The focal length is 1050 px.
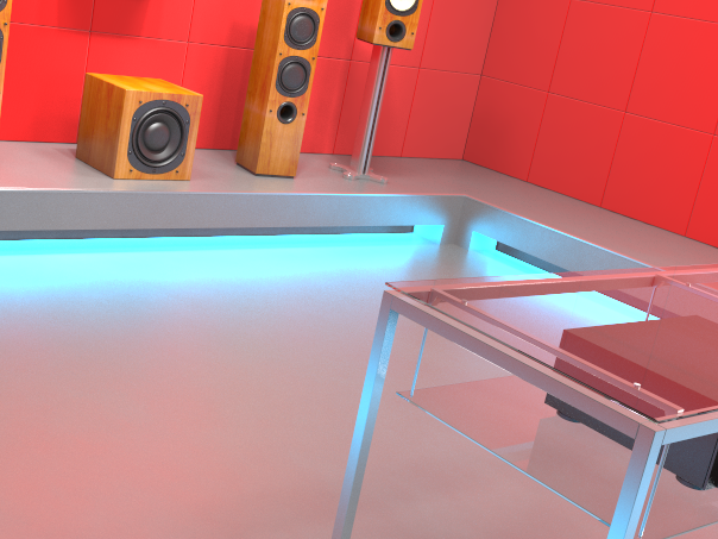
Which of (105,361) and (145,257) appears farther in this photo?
(145,257)

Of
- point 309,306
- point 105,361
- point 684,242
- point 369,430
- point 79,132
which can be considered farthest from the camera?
point 684,242

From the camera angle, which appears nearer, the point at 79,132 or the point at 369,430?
the point at 369,430

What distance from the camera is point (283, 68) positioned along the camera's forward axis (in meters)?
4.58

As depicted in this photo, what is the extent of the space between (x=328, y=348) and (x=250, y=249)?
1.09 m

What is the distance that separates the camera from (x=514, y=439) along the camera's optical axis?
1.82 m

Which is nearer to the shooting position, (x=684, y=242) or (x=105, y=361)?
(x=105, y=361)

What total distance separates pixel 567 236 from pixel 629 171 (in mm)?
888

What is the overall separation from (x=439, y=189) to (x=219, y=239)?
1246 millimetres

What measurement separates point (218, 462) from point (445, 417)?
0.88 metres

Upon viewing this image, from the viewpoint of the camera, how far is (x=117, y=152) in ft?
13.3

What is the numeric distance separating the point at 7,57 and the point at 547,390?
133 inches

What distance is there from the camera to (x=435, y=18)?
5765 mm

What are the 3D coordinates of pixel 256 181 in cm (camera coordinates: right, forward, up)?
(-45, 458, 38)

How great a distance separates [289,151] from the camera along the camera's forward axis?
15.5 feet

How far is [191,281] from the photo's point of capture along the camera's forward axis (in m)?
3.87

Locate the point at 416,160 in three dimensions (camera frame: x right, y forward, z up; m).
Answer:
(0.32, 5.96, 0.61)

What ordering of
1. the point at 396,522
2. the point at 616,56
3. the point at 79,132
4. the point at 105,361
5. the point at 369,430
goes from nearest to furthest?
the point at 369,430, the point at 396,522, the point at 105,361, the point at 79,132, the point at 616,56

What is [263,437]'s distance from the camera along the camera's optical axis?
2737 millimetres

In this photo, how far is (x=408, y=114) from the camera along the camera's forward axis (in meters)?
5.87

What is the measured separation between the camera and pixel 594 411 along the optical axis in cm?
151

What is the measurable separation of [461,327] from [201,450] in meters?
1.10

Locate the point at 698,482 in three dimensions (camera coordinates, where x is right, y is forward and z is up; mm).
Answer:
(542, 1751, -341)
